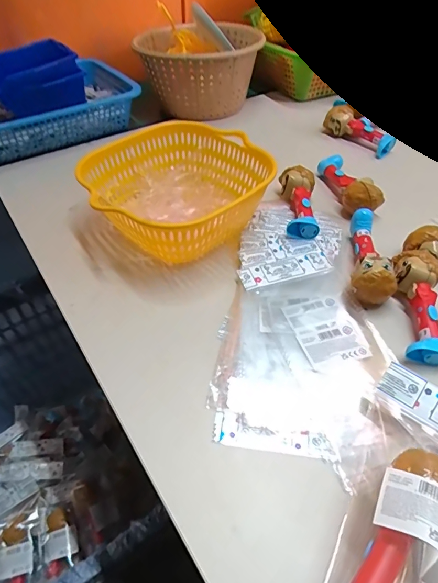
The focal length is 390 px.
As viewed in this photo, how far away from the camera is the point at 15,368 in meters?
1.02

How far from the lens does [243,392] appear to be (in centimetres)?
33.9

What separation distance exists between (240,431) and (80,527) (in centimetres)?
53.7

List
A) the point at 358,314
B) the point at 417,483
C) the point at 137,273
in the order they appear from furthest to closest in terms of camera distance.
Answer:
1. the point at 137,273
2. the point at 358,314
3. the point at 417,483

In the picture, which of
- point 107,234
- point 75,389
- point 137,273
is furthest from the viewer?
point 75,389

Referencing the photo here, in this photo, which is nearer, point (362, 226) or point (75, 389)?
point (362, 226)

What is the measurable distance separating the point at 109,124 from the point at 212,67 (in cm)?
19.9

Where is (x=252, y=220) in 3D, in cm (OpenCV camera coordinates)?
(4.2, -8.9, 49.4)

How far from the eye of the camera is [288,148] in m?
0.75

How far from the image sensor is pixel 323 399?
0.33 m

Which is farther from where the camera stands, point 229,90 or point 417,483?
point 229,90

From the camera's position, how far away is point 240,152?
50.1 cm

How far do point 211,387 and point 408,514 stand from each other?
169 millimetres

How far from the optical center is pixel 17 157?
0.63 m

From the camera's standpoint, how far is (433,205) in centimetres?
57.2

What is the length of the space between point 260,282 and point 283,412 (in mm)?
145

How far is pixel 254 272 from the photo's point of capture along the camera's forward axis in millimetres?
429

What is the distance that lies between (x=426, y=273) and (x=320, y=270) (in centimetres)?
10.4

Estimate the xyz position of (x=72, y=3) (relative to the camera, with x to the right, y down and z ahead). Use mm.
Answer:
(-280, -549, 751)

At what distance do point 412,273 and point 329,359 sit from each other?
0.13 metres

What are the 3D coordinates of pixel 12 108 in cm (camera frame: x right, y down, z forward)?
(-32.4, -28.8, 61.8)

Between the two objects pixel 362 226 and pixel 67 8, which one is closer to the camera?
pixel 362 226

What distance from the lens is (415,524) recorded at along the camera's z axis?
9.03 inches
